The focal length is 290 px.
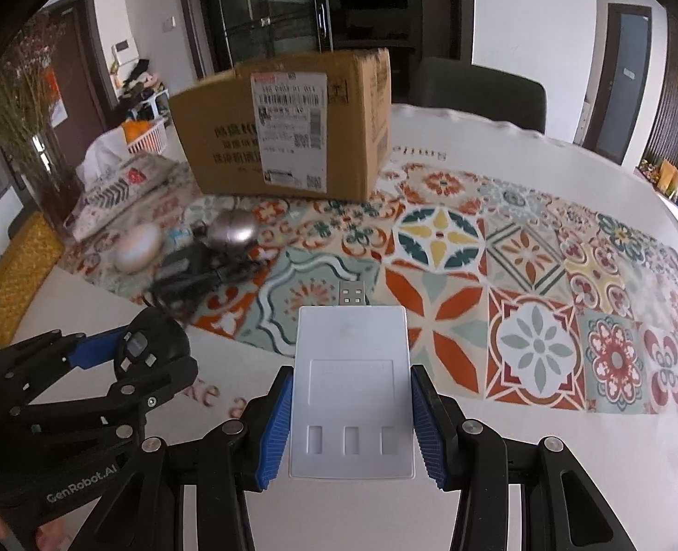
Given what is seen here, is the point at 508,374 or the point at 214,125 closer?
the point at 508,374

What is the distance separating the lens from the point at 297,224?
0.289 metres

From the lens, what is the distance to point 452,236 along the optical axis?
0.258 metres

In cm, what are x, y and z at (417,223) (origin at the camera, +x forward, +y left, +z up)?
(27.4, -7.7, 5.2)

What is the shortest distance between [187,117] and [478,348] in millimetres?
369

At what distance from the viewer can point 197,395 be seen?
0.586 feet

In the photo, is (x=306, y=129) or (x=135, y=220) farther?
(x=135, y=220)

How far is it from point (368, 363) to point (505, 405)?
0.386ft

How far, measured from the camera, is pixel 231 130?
0.860ft

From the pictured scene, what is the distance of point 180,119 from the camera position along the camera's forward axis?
26.2 centimetres

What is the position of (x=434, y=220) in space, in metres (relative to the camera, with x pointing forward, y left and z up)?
(0.275, -0.096, 0.056)

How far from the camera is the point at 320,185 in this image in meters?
0.291

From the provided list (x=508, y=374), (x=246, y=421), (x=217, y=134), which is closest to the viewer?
(x=246, y=421)

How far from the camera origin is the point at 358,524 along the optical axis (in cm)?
11.7

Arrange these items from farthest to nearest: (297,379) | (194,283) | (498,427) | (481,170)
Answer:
(481,170) > (194,283) > (498,427) > (297,379)

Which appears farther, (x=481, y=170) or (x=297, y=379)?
(x=481, y=170)

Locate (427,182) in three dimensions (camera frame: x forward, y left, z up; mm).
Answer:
(323, -106, 114)

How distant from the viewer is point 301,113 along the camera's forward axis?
0.759 ft

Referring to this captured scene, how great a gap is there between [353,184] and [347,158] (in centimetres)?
3.0

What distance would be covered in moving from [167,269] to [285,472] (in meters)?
0.195

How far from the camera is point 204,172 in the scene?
32.0cm

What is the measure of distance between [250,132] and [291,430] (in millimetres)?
274

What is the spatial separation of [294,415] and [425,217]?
23.7cm
